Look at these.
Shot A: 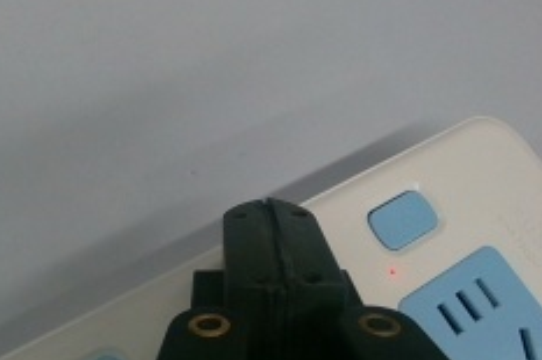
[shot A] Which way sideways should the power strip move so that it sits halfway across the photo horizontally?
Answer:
left
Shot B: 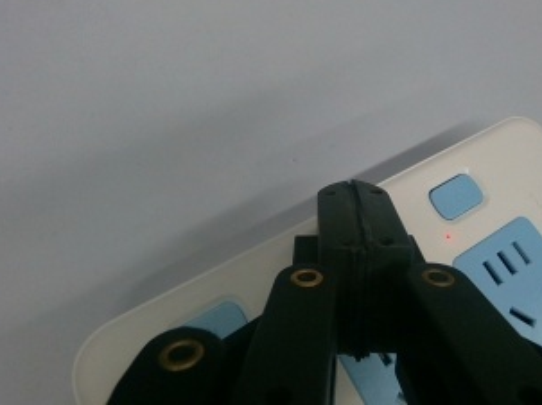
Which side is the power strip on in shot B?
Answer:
right
